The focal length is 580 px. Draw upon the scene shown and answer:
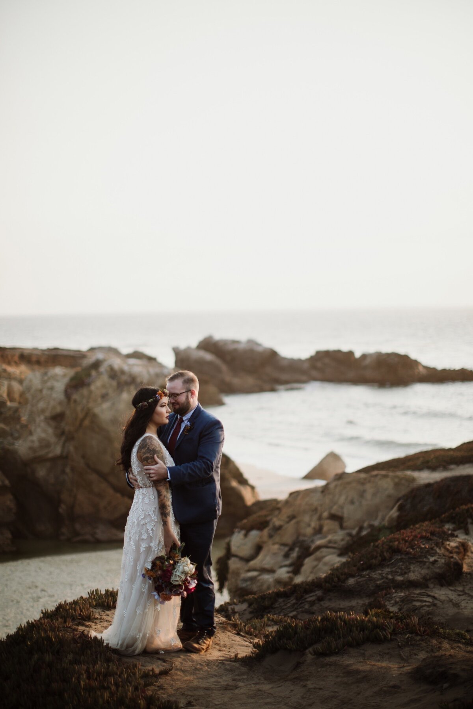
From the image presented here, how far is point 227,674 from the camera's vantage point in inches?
216

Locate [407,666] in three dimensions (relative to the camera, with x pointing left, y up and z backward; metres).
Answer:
(-1.50, -2.74, -5.05)

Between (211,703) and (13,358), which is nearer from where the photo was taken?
(211,703)

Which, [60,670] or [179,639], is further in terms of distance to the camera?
[179,639]

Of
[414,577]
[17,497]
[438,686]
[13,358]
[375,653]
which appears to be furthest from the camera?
[13,358]

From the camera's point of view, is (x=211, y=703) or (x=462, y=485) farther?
(x=462, y=485)

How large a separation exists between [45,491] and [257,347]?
48841 millimetres

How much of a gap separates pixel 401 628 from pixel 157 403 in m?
3.44

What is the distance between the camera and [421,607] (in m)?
7.07

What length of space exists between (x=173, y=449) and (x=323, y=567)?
520cm

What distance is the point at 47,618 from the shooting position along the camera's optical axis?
22.1 feet

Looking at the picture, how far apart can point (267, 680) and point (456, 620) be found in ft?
8.76

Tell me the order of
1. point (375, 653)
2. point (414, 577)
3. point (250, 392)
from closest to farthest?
point (375, 653)
point (414, 577)
point (250, 392)

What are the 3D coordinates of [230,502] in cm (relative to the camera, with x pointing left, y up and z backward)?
(18, -461, -1786)

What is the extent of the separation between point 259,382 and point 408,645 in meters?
53.8

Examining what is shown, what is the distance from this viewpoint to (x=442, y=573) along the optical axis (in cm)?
782

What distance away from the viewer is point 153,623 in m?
5.78

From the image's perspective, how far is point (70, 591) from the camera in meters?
12.2

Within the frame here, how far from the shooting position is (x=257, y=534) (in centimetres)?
1253

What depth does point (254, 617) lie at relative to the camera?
8.23 metres

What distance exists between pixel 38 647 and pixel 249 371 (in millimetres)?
57222

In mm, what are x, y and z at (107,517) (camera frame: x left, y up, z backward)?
(3802, -4813, -16953)

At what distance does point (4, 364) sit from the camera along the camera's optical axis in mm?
28562
